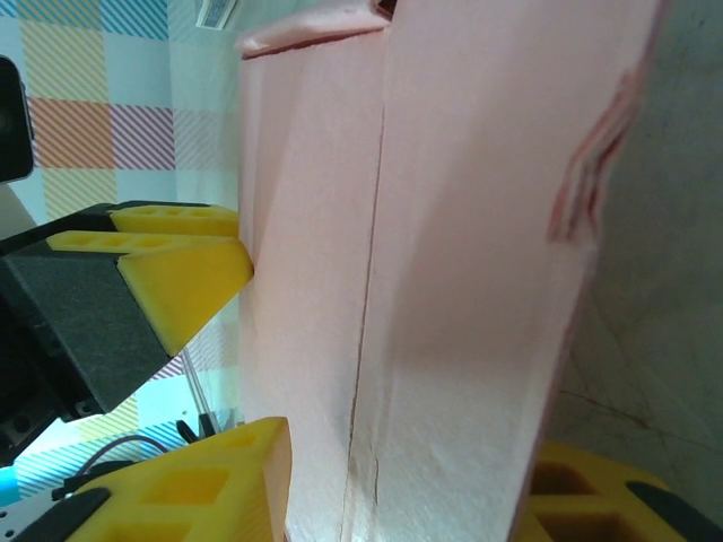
* **depth at the spot at (681, 40):** 7 cm
* **the paper box at pixel (452, 250) depth estimate:** 6 cm
* **distance from camera to the spot at (84, 188):** 60 cm
* **shallower of the spot at (635, 495) and the spot at (623, 396):** The spot at (635, 495)
* **depth of the spot at (171, 355):** 14 cm
